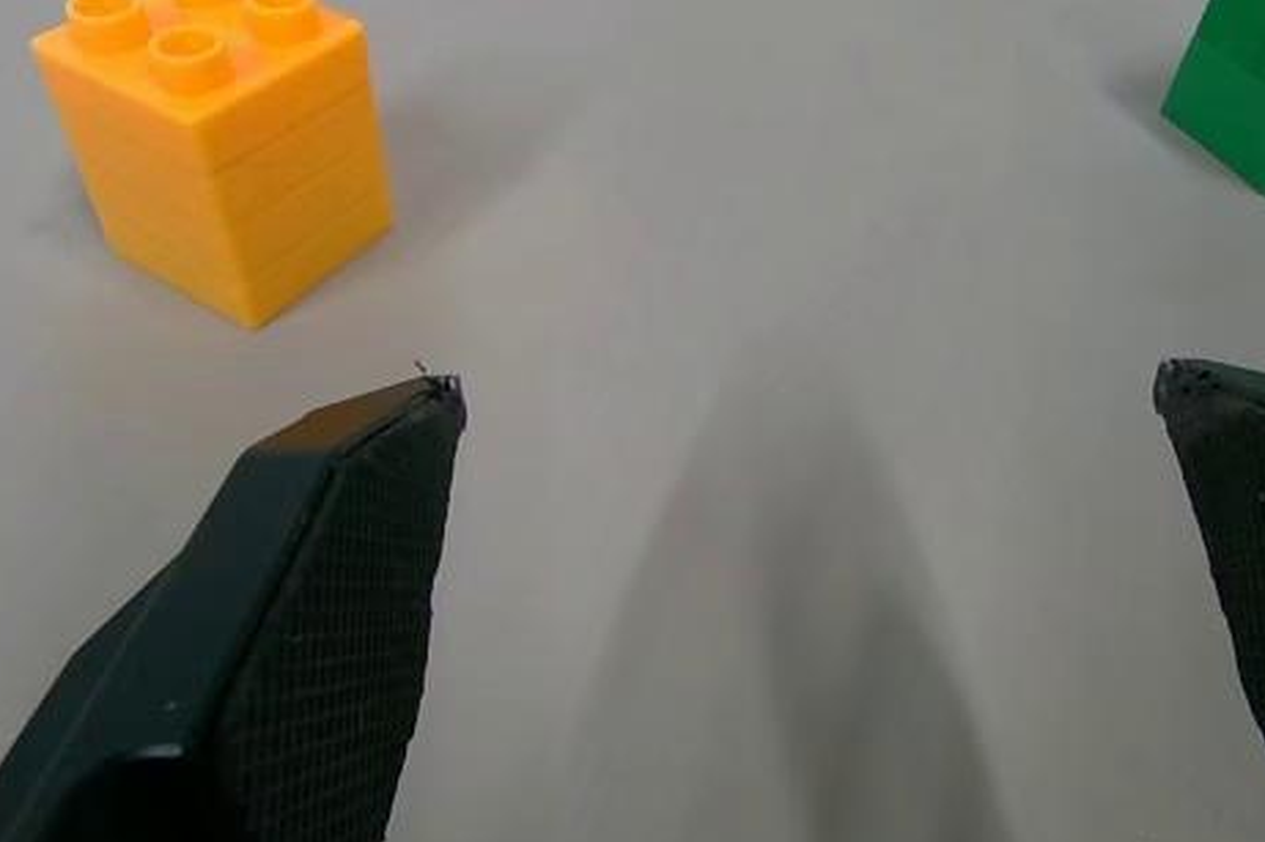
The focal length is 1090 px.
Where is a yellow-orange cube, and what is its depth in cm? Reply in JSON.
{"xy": [209, 89], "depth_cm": 14.2}
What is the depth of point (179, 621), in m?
0.061
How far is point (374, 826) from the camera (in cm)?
7.4
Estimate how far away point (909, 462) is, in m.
0.156
